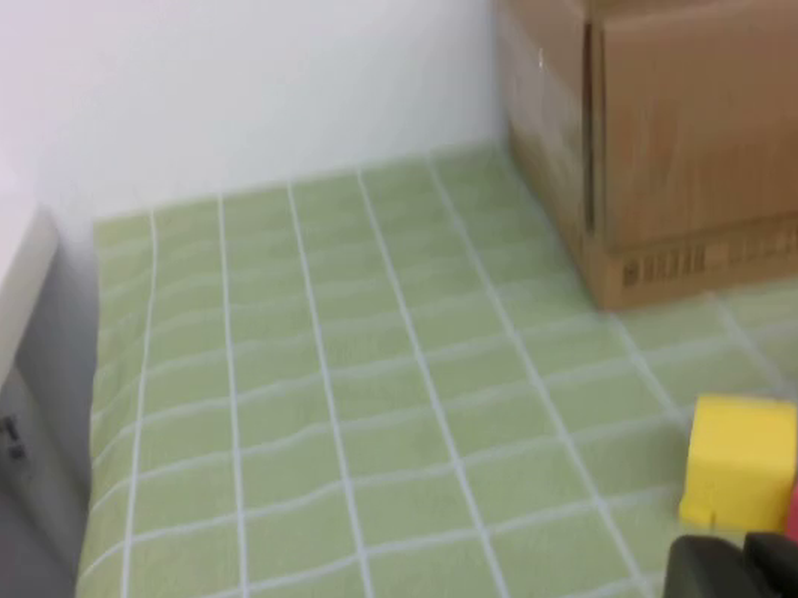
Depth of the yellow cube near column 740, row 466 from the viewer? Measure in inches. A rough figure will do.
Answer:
Maybe 13 in.
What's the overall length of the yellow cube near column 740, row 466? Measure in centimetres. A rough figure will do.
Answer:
Roughly 5 cm.
